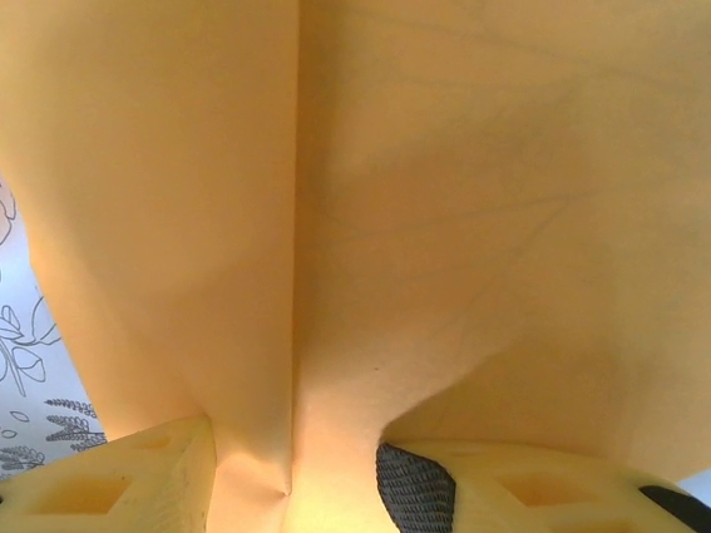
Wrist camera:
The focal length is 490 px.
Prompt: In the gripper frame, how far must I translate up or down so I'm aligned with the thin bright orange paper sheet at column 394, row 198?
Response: 5.1 cm up.

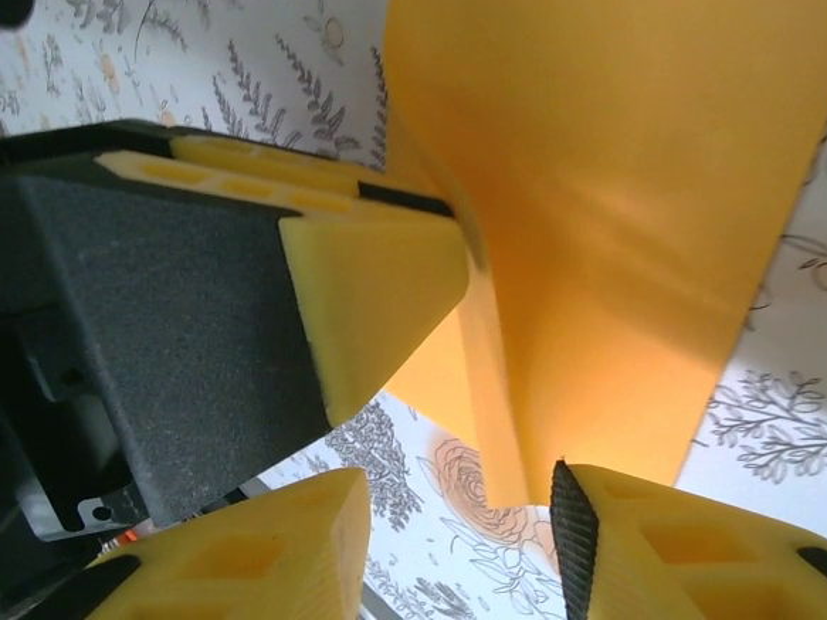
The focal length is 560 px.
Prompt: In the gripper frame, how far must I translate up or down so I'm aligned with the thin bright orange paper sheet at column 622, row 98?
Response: 5.9 cm up.

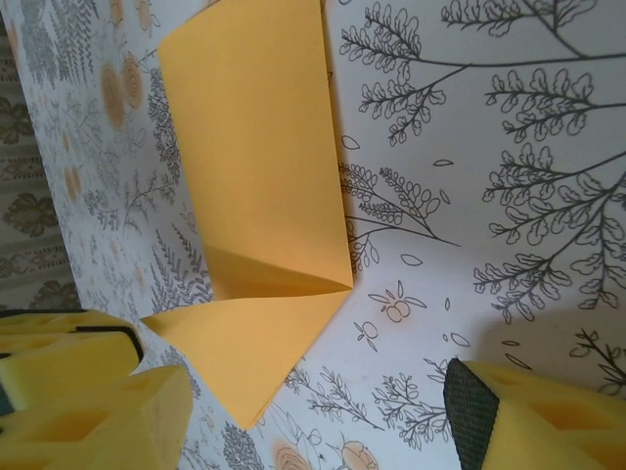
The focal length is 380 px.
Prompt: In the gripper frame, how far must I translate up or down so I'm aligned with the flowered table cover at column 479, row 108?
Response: 6.2 cm up.

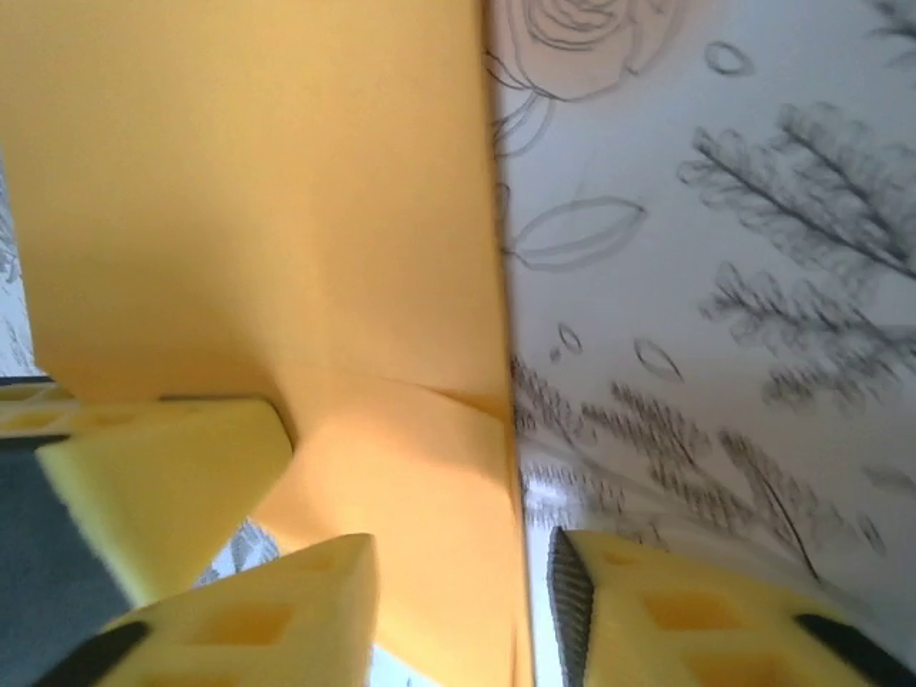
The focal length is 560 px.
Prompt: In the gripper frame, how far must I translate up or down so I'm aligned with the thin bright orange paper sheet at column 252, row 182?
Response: 5.6 cm up.

